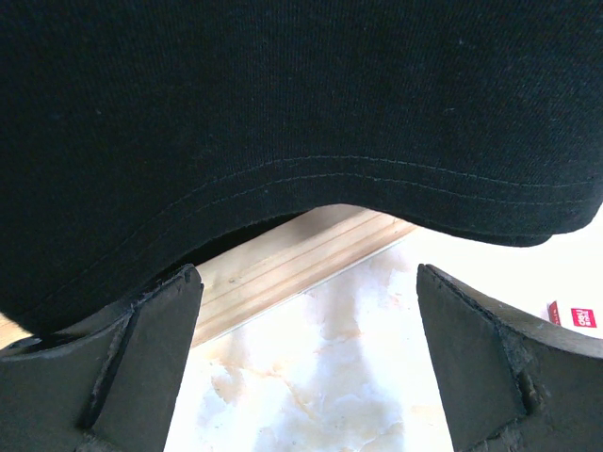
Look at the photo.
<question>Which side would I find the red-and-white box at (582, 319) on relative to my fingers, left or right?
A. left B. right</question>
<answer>B</answer>
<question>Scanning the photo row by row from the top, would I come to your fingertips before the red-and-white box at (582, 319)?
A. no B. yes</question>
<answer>B</answer>
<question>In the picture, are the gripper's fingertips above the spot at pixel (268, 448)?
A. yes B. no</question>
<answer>A</answer>
